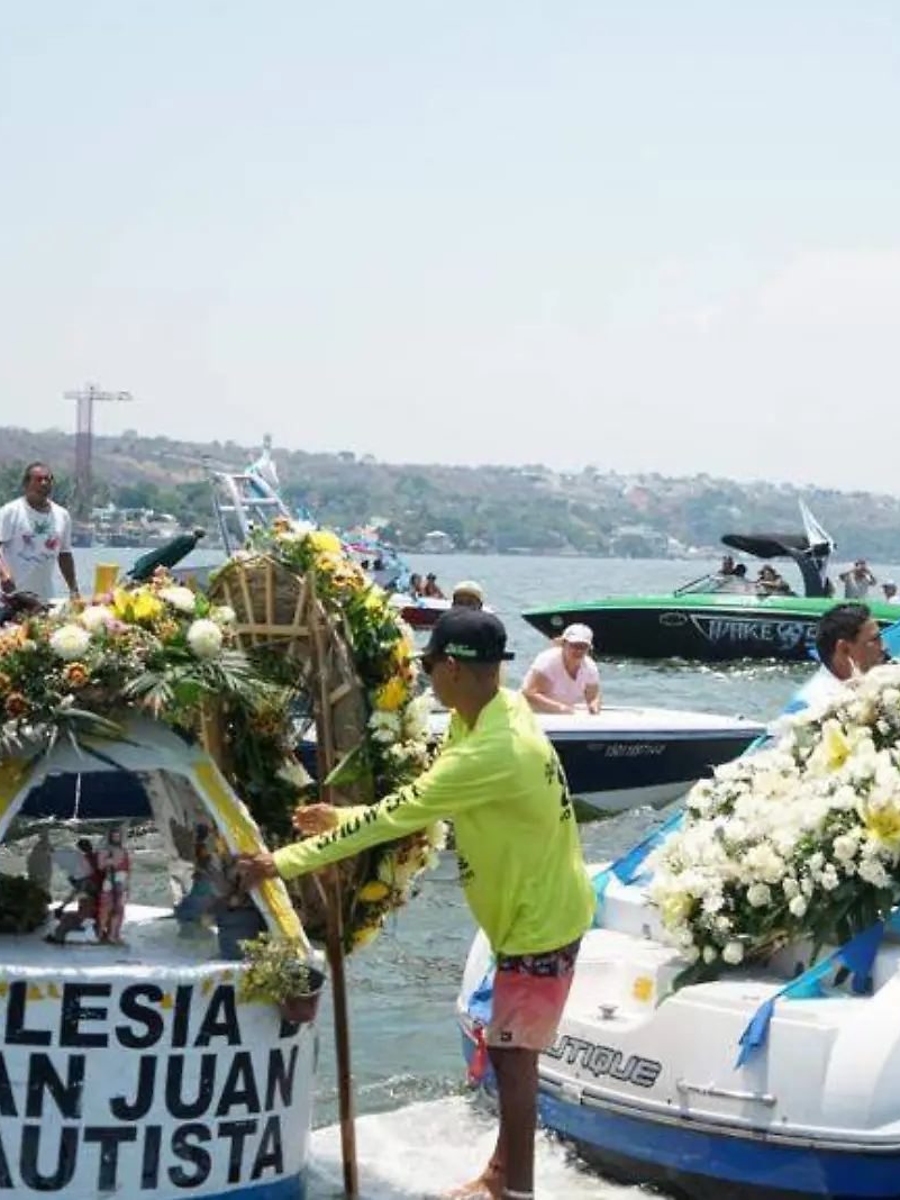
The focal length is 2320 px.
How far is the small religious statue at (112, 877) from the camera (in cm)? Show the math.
Edges: (116, 824), (113, 944)
Actual size ≈ 34.5 cm
Size in pixels = √((116 - 113)² + (944 - 824)²) = 120 px
Depth = focal length × actual size / size in pixels = 2320 × 34.5 / 120 = 667.0 cm
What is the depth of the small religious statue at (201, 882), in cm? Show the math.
Edges: (208, 827), (187, 925)
Actual size ≈ 29.2 cm
Size in pixels = √((208 - 187)² + (925 - 827)²) = 100 px
Depth = focal length × actual size / size in pixels = 2320 × 29.2 / 100 = 677.4 cm
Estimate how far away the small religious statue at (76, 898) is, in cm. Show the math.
Edges: (79, 836), (63, 943)
Actual size ≈ 31.2 cm
Size in pixels = √((79 - 63)² + (943 - 836)²) = 108 px
Depth = focal length × actual size / size in pixels = 2320 × 31.2 / 108 = 670.2 cm
